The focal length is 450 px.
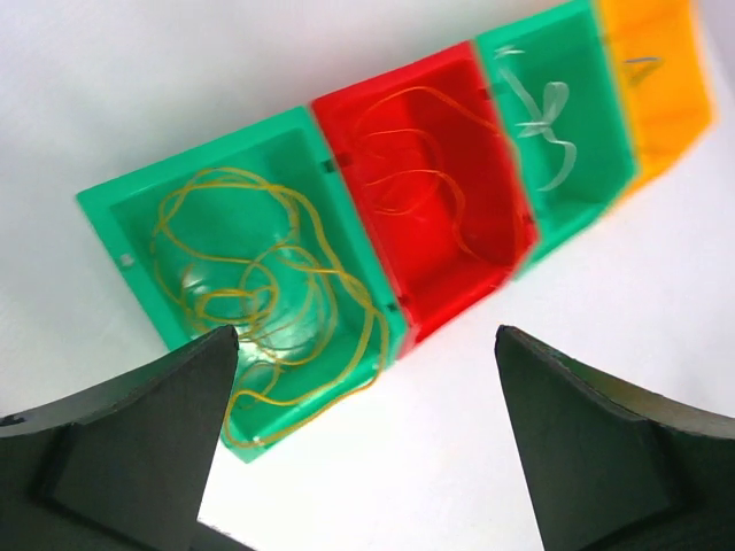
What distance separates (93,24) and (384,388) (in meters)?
0.309

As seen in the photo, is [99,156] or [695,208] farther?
[695,208]

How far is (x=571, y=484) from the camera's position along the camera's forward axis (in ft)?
0.307

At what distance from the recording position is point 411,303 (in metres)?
0.280

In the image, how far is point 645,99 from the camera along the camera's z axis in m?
0.445

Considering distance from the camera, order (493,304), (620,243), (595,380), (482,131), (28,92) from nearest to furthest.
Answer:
(595,380) < (28,92) < (482,131) < (493,304) < (620,243)

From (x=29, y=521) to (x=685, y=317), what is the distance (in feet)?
2.118

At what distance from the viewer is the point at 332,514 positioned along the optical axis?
0.346 metres

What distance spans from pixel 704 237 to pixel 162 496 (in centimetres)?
65.5

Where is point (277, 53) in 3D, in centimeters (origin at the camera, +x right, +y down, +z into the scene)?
(-6.4, -15.9, 31.0)

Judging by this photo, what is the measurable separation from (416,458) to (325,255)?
194 millimetres

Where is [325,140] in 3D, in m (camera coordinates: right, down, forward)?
(-0.025, -0.079, 0.251)

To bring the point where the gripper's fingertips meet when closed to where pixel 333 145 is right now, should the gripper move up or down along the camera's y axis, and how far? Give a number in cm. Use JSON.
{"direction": "up", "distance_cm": 9.4}

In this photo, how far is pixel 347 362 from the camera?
1.020 ft

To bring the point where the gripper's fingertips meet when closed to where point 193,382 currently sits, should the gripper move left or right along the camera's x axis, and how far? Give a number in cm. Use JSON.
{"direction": "left", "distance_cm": 4.2}

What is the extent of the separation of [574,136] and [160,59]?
13.02 inches

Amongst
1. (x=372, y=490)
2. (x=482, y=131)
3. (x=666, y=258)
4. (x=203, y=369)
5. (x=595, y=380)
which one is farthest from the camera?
(x=666, y=258)

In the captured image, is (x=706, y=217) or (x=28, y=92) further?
(x=706, y=217)

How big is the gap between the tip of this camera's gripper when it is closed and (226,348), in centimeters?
4.4

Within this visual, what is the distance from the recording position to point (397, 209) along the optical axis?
0.354m

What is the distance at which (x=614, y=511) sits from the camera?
7.7cm

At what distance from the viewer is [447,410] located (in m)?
0.389

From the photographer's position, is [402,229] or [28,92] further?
[402,229]

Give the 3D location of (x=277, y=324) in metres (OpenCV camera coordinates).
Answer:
(-0.065, 0.029, 0.317)

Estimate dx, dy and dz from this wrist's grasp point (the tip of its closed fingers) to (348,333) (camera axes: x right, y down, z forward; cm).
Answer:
(-1.4, 2.1, 18.9)

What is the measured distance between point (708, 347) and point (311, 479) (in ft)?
1.751

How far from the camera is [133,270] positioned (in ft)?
0.687
